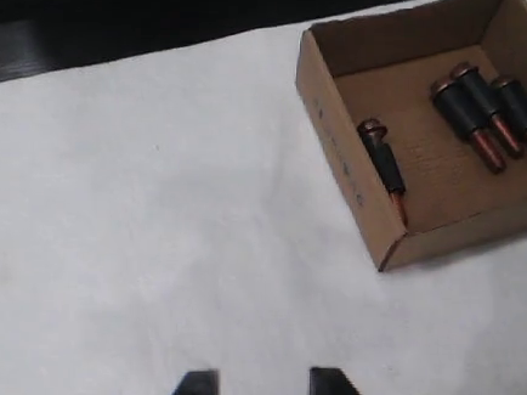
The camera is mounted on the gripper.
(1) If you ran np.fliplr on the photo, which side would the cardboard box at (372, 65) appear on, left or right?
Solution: Left.
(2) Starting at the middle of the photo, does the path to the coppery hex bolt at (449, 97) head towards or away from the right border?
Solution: Towards.
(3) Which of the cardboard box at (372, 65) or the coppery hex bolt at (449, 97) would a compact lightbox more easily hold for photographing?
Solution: The coppery hex bolt.
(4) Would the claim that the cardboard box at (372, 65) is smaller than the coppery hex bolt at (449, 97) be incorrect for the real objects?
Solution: Yes.
